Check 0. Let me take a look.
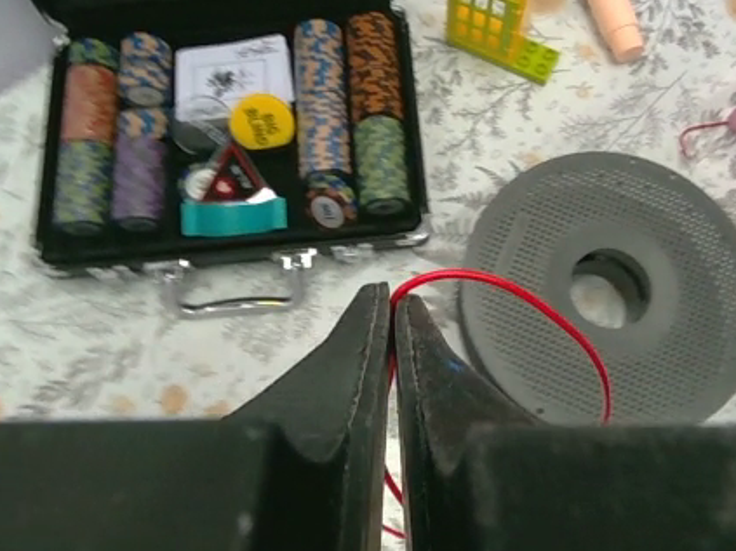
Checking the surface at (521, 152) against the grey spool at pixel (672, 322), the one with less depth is the grey spool at pixel (672, 322).
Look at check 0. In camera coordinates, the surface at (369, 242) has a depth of 0.503 m.
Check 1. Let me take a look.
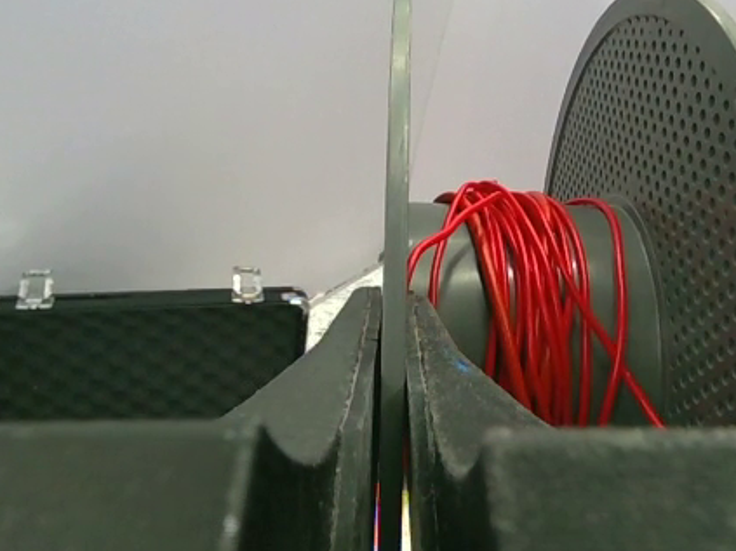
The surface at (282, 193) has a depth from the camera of 0.838 m.
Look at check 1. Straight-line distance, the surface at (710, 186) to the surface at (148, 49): 0.560 m.
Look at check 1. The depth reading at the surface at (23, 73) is 0.528 m.
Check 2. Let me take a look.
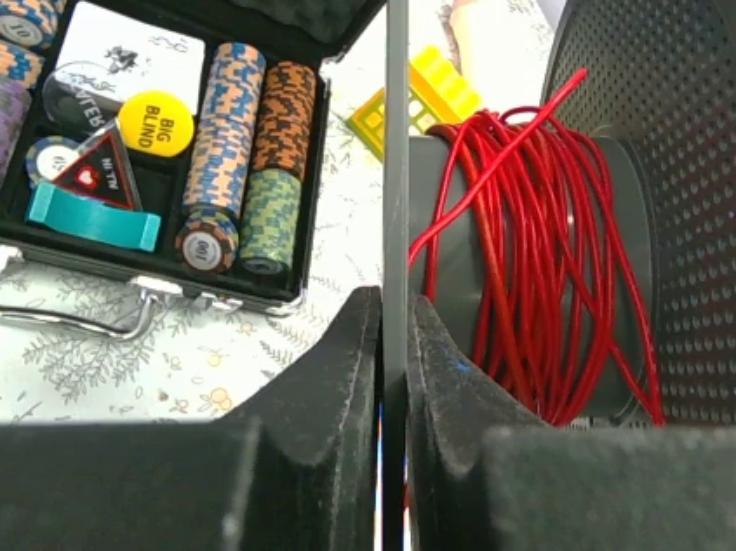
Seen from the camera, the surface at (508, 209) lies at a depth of 0.156 m.
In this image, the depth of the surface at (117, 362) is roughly 0.447 m.
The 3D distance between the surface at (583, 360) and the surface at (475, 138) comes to 0.059 m.
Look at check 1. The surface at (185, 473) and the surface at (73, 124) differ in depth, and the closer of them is the surface at (185, 473).
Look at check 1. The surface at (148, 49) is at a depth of 0.595 m.
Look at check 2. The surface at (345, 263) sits 0.555 m from the camera.
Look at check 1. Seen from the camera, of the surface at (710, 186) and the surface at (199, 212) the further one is the surface at (199, 212).
